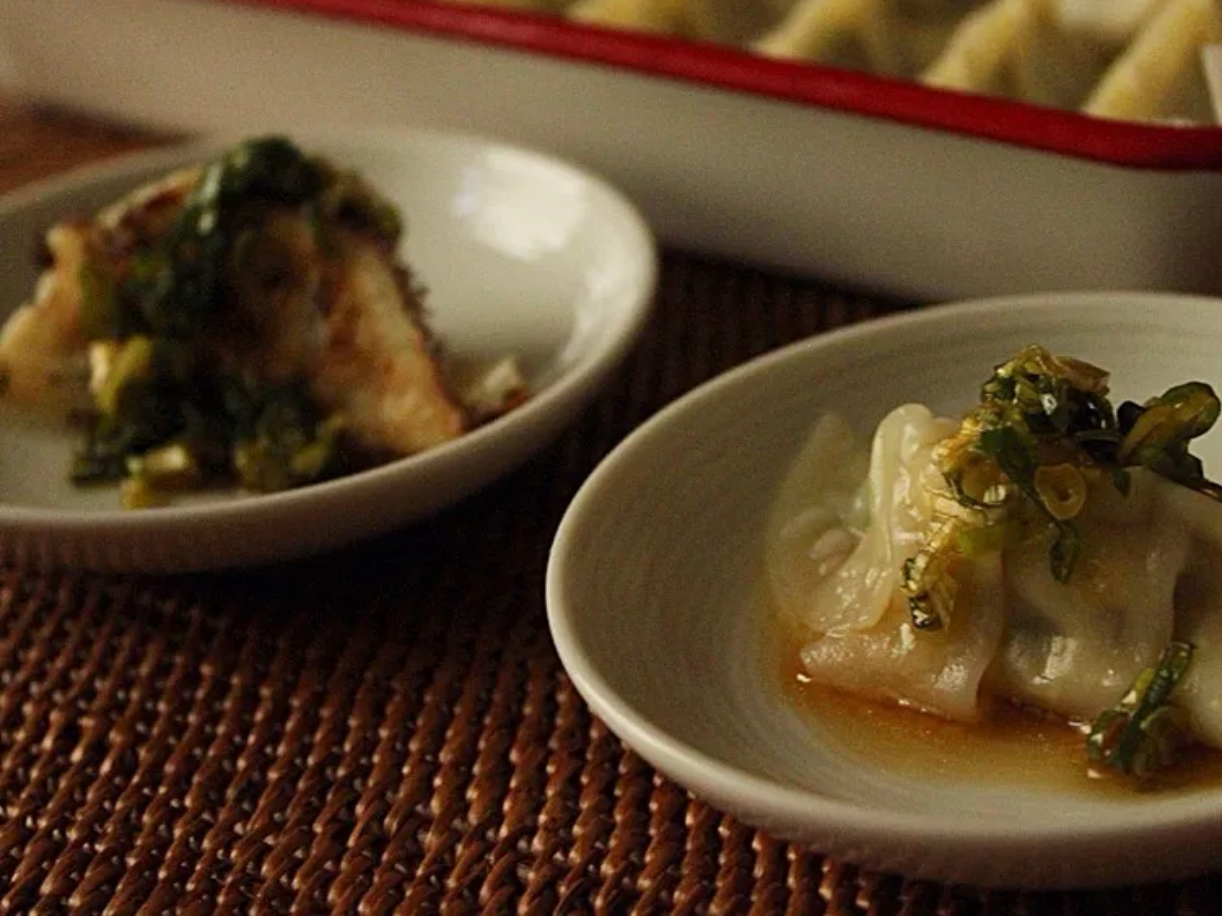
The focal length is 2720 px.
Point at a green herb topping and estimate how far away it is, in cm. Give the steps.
Location: (200, 300)
Opposite edges: (142, 505), (288, 140)
Size in the image = √((288 - 142)² + (505 - 140)²) = 393 px
Actual size ≈ 5.2 cm
Depth = focal length · actual size / size in the image = 2720 · 5.2 / 393 = 36.0 cm
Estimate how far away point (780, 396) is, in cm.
31.4
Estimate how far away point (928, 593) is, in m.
0.275
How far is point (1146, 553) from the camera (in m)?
0.274
